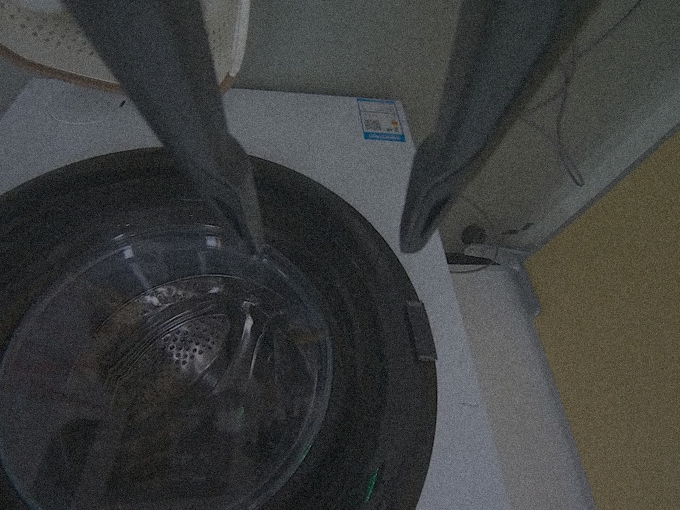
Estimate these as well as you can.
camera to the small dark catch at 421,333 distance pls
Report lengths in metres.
Roughly 0.336m from the viewpoint.
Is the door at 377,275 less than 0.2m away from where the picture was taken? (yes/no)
No.
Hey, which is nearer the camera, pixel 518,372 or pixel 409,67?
Pixel 409,67, by the look of it.
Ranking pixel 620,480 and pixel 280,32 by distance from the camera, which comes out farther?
Pixel 620,480 sits farther back.
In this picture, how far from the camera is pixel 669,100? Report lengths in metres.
Maybe 0.716m.
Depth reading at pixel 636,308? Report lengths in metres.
Maybe 0.741m.
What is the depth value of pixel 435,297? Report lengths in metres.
The camera is 0.403m from pixel 435,297.
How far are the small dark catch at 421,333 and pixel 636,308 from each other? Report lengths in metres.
I'd say 0.690m.
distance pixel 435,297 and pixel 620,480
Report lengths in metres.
Estimated: 0.733m.
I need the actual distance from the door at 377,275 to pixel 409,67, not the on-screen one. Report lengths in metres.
0.422m
